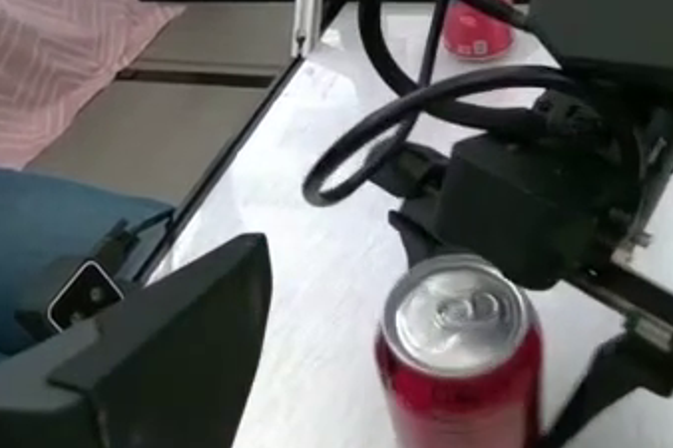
Report the distance the red cola can at 460,339 lies ahead of the fingertips along the gripper's heading. (in m)
Answer:
Around 0.081 metres forward.
